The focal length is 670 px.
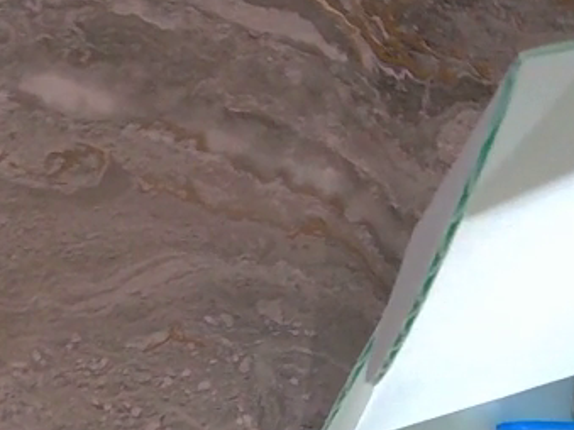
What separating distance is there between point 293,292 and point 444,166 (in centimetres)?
7.5

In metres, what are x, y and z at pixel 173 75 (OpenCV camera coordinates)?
(-0.041, -0.050, 0.240)

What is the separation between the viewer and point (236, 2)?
0.25 metres

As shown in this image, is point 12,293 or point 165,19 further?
point 165,19

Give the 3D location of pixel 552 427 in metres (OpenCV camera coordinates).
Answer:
(0.092, 0.074, 0.233)

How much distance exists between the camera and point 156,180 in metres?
0.23

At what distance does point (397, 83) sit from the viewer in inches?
10.19

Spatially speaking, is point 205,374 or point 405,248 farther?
point 405,248

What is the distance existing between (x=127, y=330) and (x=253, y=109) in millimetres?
91

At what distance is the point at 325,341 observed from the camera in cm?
23.6

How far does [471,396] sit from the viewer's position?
0.21 m

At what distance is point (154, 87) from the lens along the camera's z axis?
0.782ft

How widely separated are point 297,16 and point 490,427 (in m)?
0.17

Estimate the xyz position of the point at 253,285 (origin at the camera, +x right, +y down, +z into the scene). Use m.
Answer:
(-0.012, 0.025, 0.234)

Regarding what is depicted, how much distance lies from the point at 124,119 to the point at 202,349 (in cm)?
8.5

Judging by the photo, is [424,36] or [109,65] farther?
[424,36]

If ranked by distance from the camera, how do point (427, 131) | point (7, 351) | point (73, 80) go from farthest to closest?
1. point (427, 131)
2. point (73, 80)
3. point (7, 351)

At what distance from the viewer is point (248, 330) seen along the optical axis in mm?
230

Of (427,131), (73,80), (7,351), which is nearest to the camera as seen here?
(7,351)

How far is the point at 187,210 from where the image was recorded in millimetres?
233

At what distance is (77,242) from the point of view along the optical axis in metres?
0.22

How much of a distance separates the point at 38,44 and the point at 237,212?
9.2 cm

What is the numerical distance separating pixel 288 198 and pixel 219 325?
0.05m
